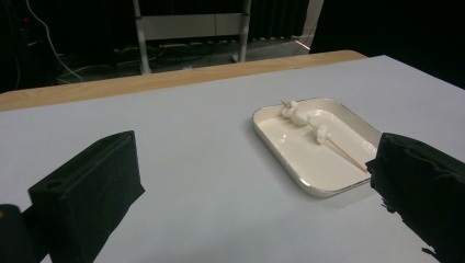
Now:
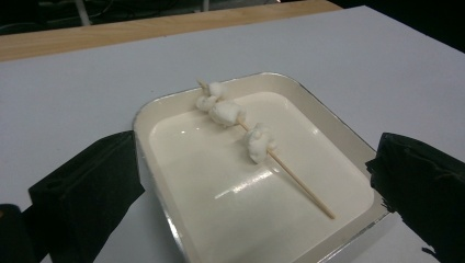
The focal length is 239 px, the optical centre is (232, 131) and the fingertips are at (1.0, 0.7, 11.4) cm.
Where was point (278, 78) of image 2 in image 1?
[326, 101]
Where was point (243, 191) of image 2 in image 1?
[314, 157]
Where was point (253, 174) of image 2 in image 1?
[319, 149]
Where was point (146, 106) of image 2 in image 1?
[257, 111]
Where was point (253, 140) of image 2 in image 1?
[319, 130]
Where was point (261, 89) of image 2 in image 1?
[316, 108]
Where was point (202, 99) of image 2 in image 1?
[285, 110]
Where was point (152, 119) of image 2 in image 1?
[261, 119]
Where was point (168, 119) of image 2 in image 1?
[266, 121]
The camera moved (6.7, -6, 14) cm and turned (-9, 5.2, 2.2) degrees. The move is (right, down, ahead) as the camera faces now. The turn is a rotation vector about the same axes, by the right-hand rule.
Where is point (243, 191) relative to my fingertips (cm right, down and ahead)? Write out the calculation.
In image 1: (314, 157)
Lens distortion: small
With the camera's turn undone = (314, 157) rotated by (9, -5.2, -2.2) degrees = (290, 116)
Shift in y = 116 - 191 = -75 px
Pixels from centre = 116 - 131 = -15 px
Depth = (focal length * move down - pixels from centre * move ahead) / shift = (239 * (-6) - (-15) * 14) / (-75) = (-1434 - (-210)) / (-75) = -1224 / (-75) = 16.3 cm
Right of the camera = (x - centre x) * depth / focal length = (243 - 232) * 16.3 / 239 = 0.8 cm
Down from the camera = (y - centre y) * depth / focal length = (191 - 131) * 16.3 / 239 = 4.1 cm
From the fingertips = (right, down, depth) - fingertips = (0.8, 4.1, 16.3) - (1.0, 0.7, 11.4) = (-0.2, 3.4, 4.9) cm
Is that point where the fingertips would close? no
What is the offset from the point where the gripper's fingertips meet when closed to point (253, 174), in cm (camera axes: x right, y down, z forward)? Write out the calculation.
In image 1: (319, 149)
Lens distortion: small
With the camera's turn undone = (319, 149) rotated by (9, -5.2, -2.2) degrees = (295, 109)
Shift in y = 109 - 174 = -65 px
Pixels from centre = 109 - 131 = -22 px
Depth = (focal length * move down - pixels from centre * move ahead) / shift = (239 * (-6) - (-22) * 14) / (-65) = (-1434 - (-308)) / (-65) = -1126 / (-65) = 17.3 cm
Right of the camera = (x - centre x) * depth / focal length = (253 - 232) * 17.3 / 239 = 1.5 cm
Down from the camera = (y - centre y) * depth / focal length = (174 - 131) * 17.3 / 239 = 3.1 cm
From the fingertips = (right, down, depth) - fingertips = (1.5, 3.1, 17.3) - (1.0, 0.7, 11.4) = (0.5, 2.4, 5.9) cm
Is that point where the fingertips would close? no
